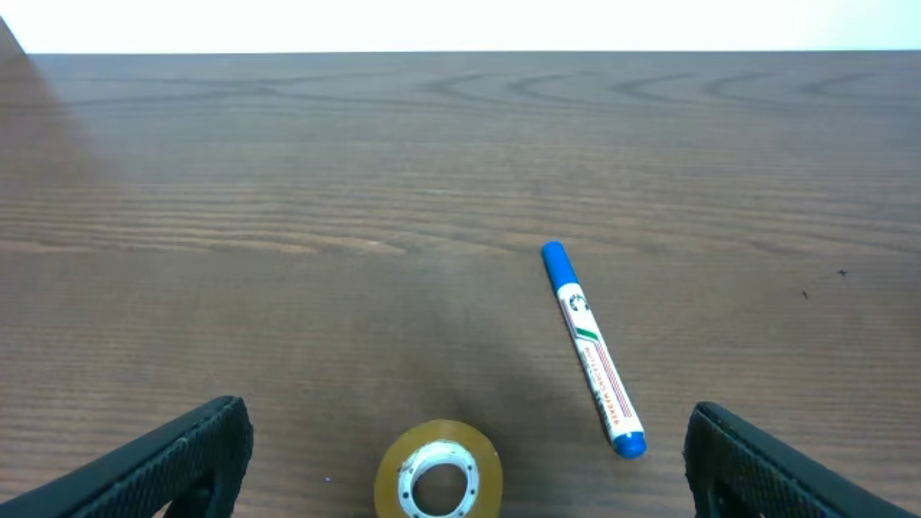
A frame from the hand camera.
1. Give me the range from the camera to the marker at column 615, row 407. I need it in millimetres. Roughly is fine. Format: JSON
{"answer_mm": 230}
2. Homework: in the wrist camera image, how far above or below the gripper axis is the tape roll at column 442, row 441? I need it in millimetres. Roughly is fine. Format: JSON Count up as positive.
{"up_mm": -98}
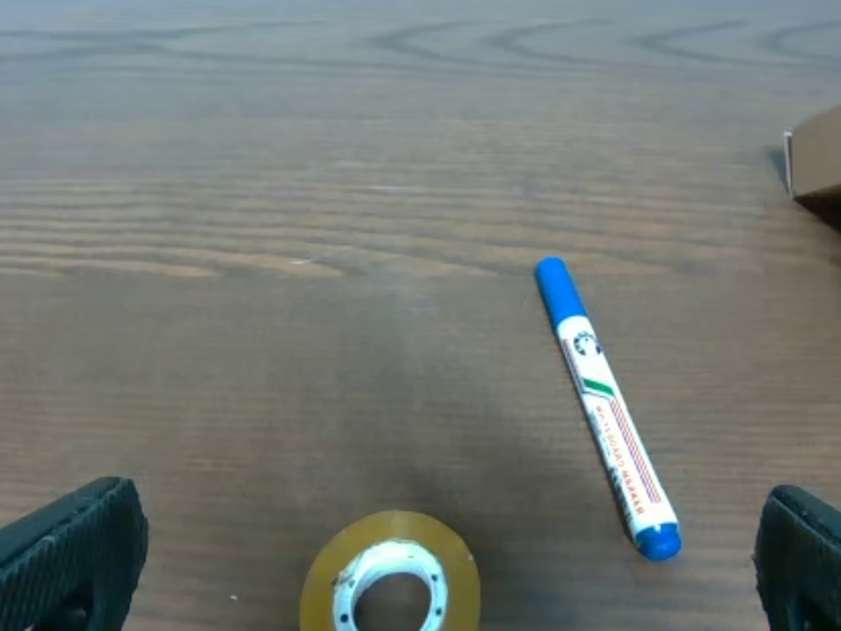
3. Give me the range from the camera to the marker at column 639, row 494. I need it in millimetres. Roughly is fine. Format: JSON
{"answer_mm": 230}
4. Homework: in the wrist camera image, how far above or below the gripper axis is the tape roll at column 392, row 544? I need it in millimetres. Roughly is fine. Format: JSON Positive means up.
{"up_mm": -98}
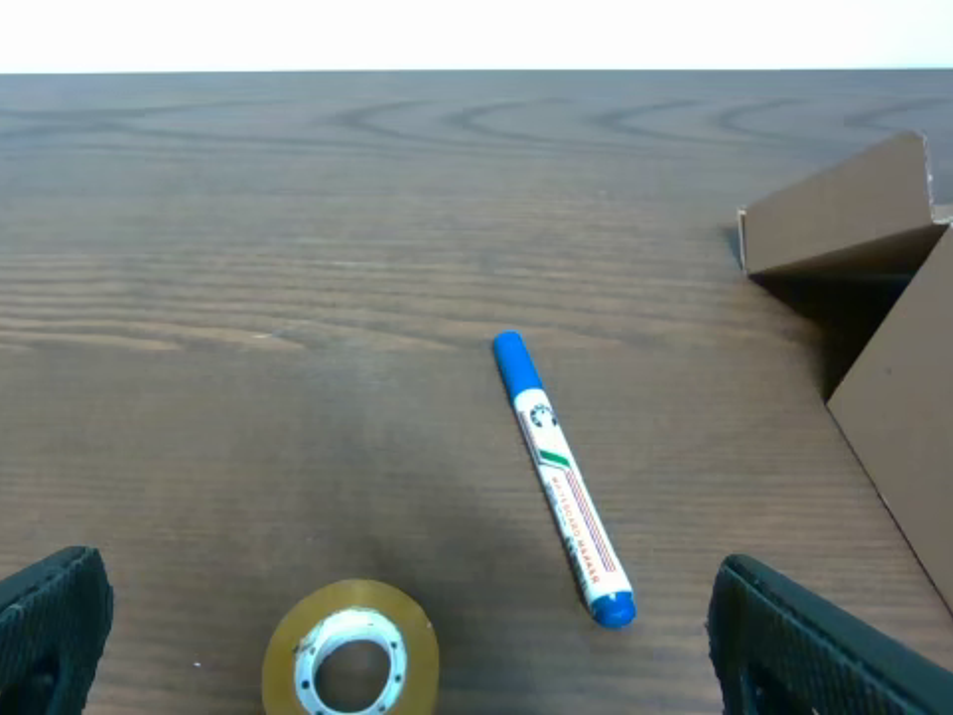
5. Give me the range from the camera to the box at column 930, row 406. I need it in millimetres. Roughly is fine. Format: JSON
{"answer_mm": 236}
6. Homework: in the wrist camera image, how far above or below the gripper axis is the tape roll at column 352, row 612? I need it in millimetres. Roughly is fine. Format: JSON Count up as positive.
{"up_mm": -98}
